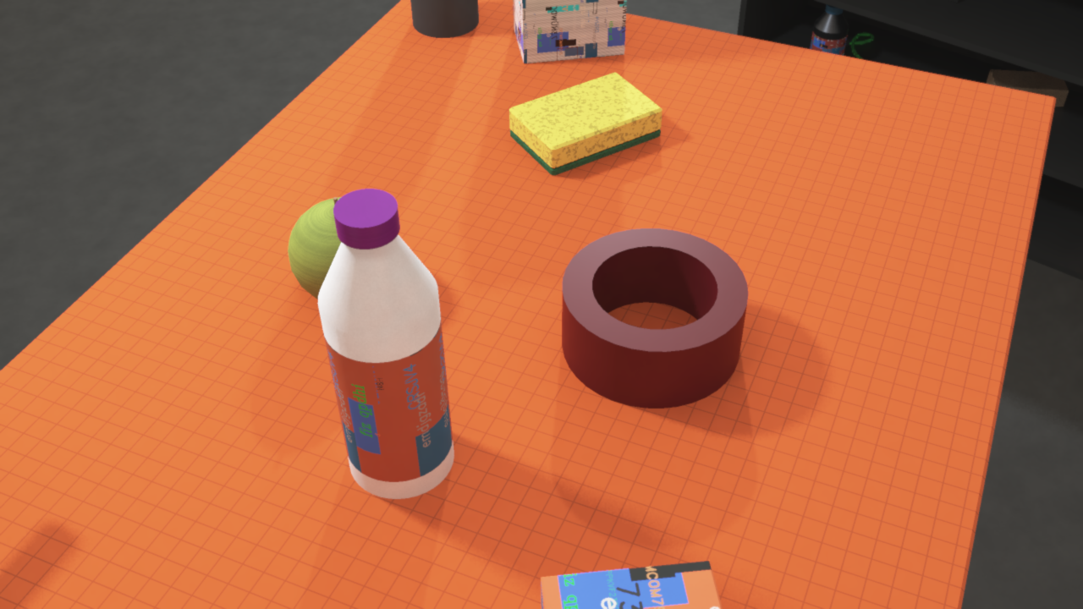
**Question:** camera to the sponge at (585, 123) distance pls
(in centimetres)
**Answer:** 86.1 cm

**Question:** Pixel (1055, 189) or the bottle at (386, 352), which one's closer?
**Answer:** the bottle at (386, 352)

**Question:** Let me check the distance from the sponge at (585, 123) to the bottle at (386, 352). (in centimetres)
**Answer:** 36.0 cm

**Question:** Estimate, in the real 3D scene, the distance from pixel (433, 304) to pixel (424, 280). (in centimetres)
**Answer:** 1.3 cm

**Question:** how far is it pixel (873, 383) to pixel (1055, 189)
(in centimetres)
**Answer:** 162.8 cm

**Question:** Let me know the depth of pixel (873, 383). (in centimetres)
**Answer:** 69.5 cm

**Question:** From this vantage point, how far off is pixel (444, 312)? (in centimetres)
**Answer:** 74.6 cm

